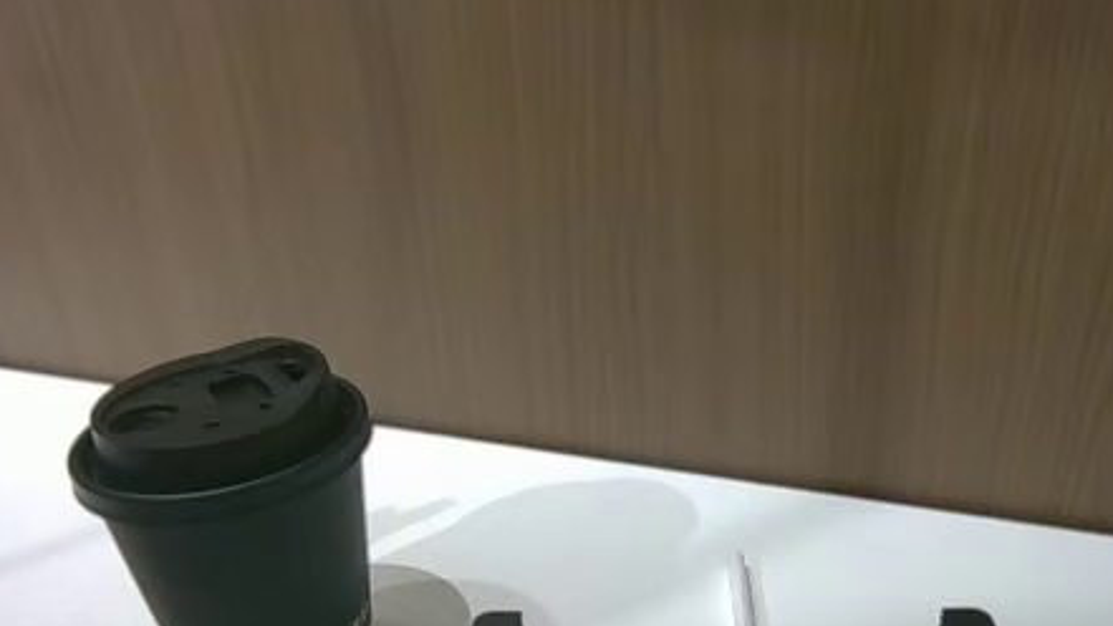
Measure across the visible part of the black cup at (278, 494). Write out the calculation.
True size ≈ 8.0 cm
Endpoints: (137, 581), (366, 442)
Apparent size = √((366 − 137)² + (581 − 442)²) = 268 px
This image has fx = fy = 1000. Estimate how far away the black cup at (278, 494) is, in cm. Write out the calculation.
Depth = focal length × true size / apparent size = 1000 × 8.0 / 268 = 29.9 cm
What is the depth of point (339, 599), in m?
0.33
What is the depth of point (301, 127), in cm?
45.7
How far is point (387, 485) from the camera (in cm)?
46.8
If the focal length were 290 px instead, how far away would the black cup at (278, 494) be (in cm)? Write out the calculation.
Depth = focal length × true size / apparent size = 290 × 8.0 / 268 = 8.7 cm
